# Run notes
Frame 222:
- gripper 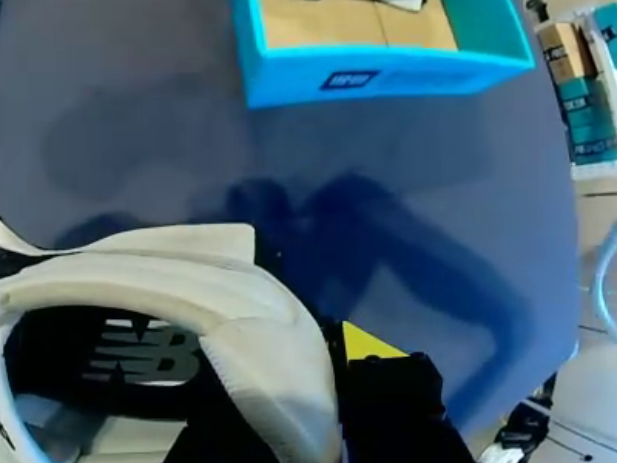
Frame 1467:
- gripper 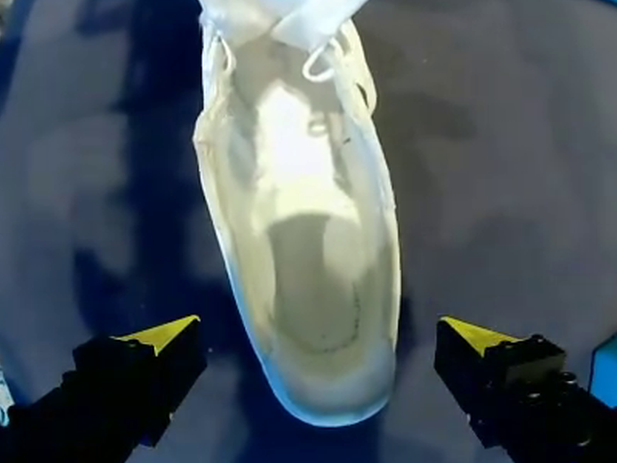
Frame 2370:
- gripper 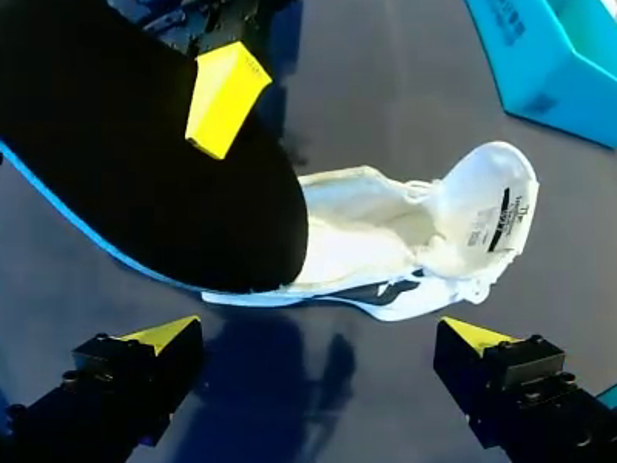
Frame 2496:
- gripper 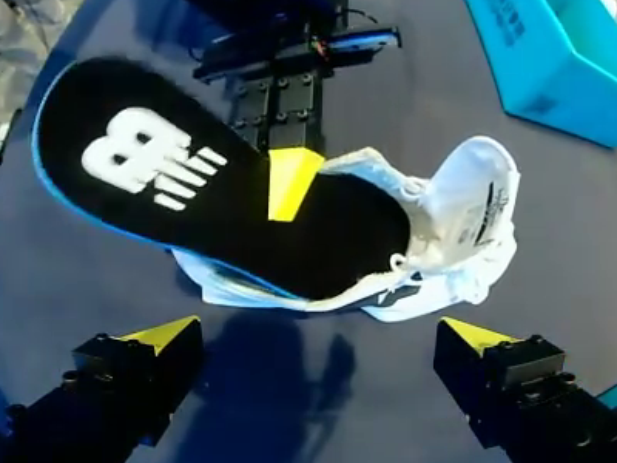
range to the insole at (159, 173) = 11.1 cm.
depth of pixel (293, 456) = 24.2 cm.
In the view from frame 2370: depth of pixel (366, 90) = 33.2 cm.
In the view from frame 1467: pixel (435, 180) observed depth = 21.6 cm.
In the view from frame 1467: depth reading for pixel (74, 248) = 22.1 cm.
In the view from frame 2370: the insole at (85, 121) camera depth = 6.9 cm.
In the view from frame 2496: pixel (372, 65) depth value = 34.2 cm.
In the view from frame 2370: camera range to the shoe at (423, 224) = 20.4 cm.
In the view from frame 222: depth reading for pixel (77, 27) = 28.9 cm.
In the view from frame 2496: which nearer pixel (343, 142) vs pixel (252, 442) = Pixel (252, 442).
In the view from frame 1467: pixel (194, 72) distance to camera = 21.8 cm.
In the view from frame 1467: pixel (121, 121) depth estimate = 22.0 cm.
